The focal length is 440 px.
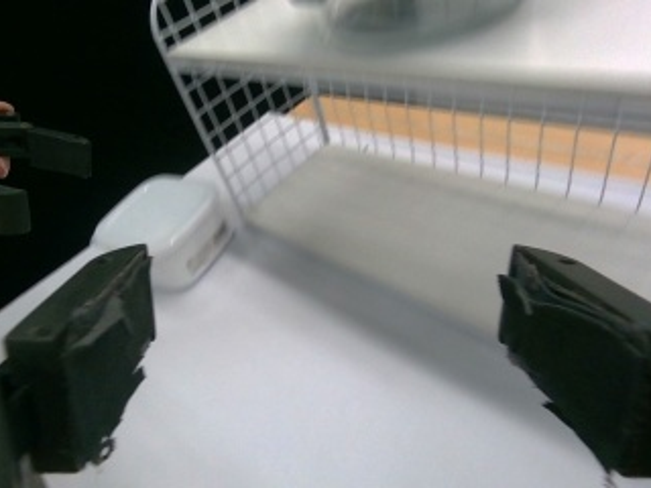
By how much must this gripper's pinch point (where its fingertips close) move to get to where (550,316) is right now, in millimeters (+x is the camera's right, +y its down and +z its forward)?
(39, 6, -33)

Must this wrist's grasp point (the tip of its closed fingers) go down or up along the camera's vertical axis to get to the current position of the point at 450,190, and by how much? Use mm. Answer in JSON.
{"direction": "up", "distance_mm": 58}

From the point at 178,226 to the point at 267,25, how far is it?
0.656 ft

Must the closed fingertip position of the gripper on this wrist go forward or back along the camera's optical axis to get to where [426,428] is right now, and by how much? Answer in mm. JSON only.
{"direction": "forward", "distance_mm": 185}

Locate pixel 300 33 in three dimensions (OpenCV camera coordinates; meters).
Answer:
(-0.019, -0.150, 0.314)

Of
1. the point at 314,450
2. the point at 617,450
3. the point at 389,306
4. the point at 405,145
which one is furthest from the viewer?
the point at 405,145

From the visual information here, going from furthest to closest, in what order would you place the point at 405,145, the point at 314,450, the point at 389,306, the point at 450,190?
the point at 405,145 > the point at 450,190 > the point at 389,306 > the point at 314,450

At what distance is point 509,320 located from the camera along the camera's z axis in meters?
0.090

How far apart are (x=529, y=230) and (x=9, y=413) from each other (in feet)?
1.259

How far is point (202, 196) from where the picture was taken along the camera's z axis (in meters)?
0.451

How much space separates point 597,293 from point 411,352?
273 millimetres

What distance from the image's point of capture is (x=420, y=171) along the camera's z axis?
467 mm

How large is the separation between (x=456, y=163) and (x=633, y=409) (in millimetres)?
412

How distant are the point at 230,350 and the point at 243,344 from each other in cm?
1.2

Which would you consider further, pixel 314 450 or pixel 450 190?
pixel 450 190

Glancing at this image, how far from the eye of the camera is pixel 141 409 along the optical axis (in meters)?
0.357

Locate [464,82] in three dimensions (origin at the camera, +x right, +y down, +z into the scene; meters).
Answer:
(0.064, -0.075, 0.211)

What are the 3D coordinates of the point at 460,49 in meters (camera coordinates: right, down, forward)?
(0.067, -0.098, 0.227)

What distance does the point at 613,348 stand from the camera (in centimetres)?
6.9

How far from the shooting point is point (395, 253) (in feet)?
1.293

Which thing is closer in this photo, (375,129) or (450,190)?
(450,190)

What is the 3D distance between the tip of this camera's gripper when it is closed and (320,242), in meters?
0.316

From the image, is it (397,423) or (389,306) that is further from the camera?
(389,306)

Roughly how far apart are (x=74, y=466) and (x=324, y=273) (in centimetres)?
35.6

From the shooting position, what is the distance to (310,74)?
0.911 feet

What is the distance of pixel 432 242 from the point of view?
1.287ft

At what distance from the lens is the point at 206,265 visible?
0.457 metres
